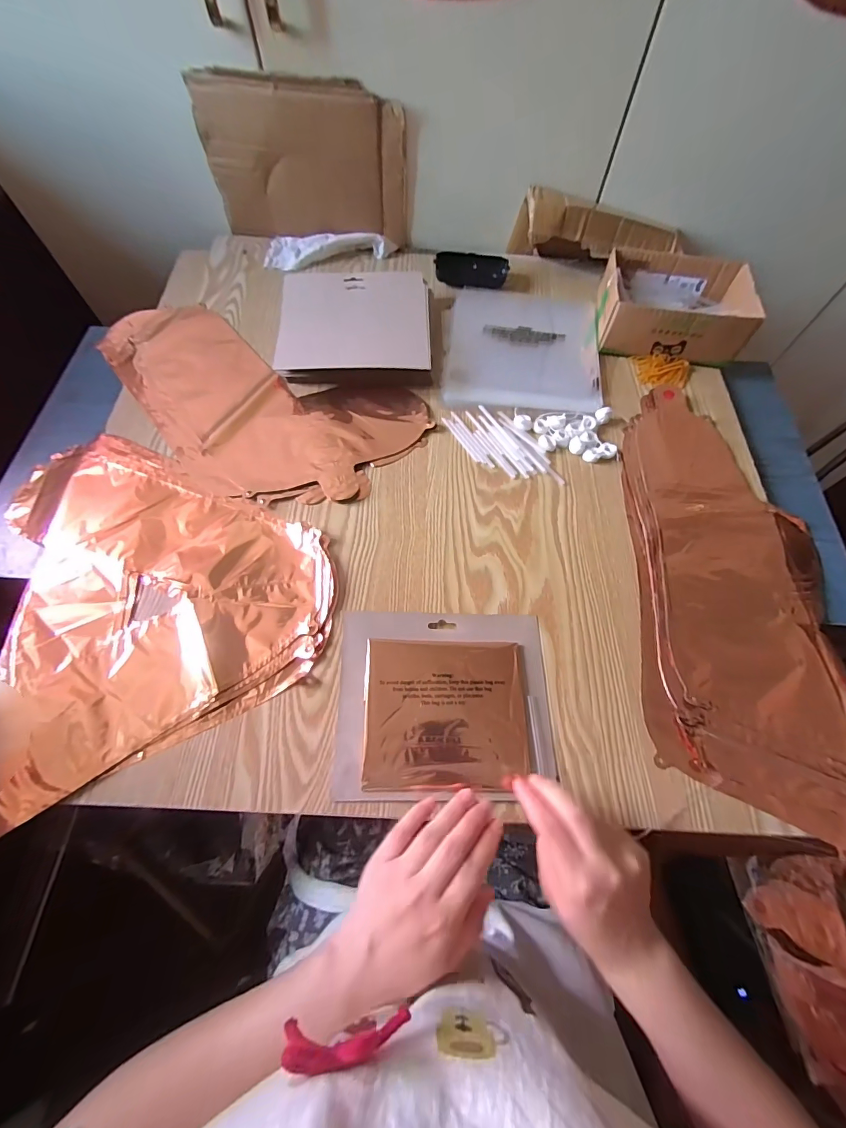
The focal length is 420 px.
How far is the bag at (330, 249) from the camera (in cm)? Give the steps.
Edge pixels: (265, 256), (396, 247)
Actual size ≈ 20.5 cm
Size in the image = √((396 - 265)² + (256 - 247)²) = 131 px
Distance from the camera = focal length × actual size / size in the image = 420 × 20.5 / 131 = 65.7 cm
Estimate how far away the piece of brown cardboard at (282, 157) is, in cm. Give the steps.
Edge pixels: (205, 157), (407, 157)
Actual size ≈ 28.8 cm
Size in the image = 407 - 205 = 202 px
Distance from the camera = focal length × actual size / size in the image = 420 × 28.8 / 202 = 59.9 cm
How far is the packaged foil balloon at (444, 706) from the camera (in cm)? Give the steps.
Edge pixels: (337, 713), (550, 713)
Actual size ≈ 19.7 cm
Size in the image = 550 - 337 = 213 px
Distance from the camera = focal length × actual size / size in the image = 420 × 19.7 / 213 = 38.8 cm
